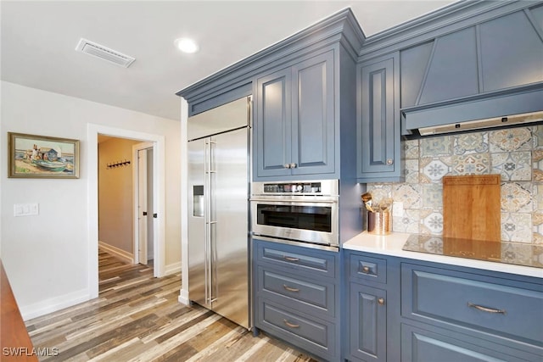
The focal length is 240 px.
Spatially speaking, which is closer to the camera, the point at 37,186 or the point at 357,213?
the point at 357,213

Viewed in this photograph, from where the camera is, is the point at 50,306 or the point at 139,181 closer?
the point at 50,306

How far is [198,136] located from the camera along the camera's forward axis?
2.50 m

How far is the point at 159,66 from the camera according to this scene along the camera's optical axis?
215 cm

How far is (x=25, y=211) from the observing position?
247cm

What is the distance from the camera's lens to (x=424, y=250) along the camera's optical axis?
4.75 ft

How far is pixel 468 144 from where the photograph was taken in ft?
5.78

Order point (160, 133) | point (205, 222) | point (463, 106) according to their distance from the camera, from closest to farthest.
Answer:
point (463, 106), point (205, 222), point (160, 133)

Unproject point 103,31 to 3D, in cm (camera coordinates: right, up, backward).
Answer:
(-118, 104, -168)

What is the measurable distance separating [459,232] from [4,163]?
4.07 m

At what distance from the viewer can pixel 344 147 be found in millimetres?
1655

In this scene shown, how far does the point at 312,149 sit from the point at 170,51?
4.51 feet

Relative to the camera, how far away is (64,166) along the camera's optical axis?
2.70 m

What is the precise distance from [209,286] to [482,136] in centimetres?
261

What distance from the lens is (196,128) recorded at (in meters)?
2.53

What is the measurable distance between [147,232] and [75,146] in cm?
194

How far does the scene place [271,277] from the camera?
1.94 metres

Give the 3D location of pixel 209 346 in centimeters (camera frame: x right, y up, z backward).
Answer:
(-51, -136, -199)

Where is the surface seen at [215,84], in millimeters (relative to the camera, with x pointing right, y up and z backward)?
(-551, 959, -2393)

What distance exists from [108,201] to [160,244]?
2.33m

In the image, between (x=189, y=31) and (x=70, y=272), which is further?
(x=70, y=272)

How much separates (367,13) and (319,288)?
184 cm

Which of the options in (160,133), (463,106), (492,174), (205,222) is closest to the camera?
(463,106)
